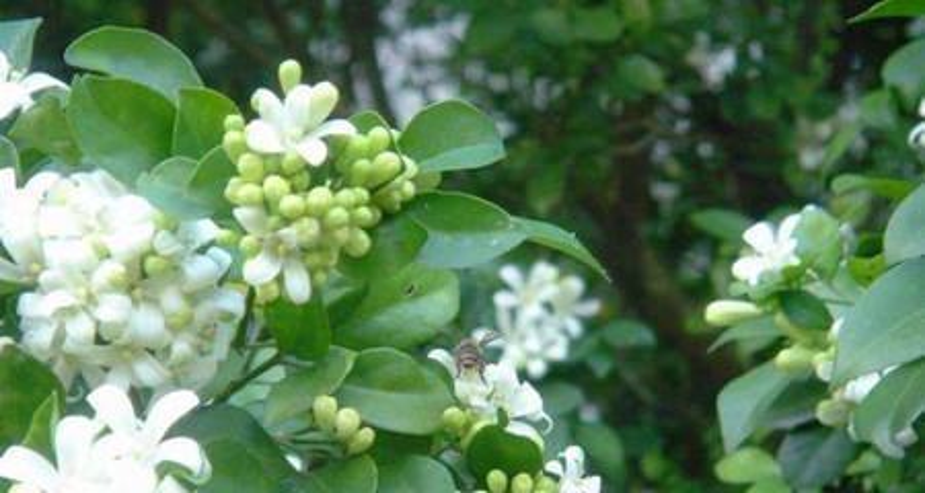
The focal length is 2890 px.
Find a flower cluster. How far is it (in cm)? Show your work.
Pixel: (309, 185)
Edge pixels: (292, 300), (321, 83)
Apparent size = √((321 − 292)² + (300 − 83)²) = 219 px
Actual size ≈ 5.2 cm
Depth = focal length × actual size / apparent size = 2890 × 5.2 / 219 = 68.6 cm
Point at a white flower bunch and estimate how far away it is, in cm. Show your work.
Pixel: (498, 395)
Edge pixels: (428, 354), (549, 426)
Apparent size = √((549 − 428)² + (426 − 354)²) = 141 px
Actual size ≈ 3.6 cm
Depth = focal length × actual size / apparent size = 2890 × 3.6 / 141 = 73.8 cm
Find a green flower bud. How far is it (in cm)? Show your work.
Pixel: (730, 313)
Edge pixels: (704, 315), (761, 311)
Apparent size = √((761 − 704)² + (315 − 311)²) = 57 px
Actual size ≈ 1.8 cm
Depth = focal length × actual size / apparent size = 2890 × 1.8 / 57 = 91.3 cm
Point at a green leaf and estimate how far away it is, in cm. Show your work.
Pixel: (134, 58)
Edge pixels: (70, 44), (200, 79)
Apparent size = √((200 − 70)² + (79 − 44)²) = 135 px
Actual size ≈ 3.4 cm
Depth = focal length × actual size / apparent size = 2890 × 3.4 / 135 = 72.8 cm
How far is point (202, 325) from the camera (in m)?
0.69
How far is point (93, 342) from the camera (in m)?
0.69
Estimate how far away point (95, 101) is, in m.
0.71
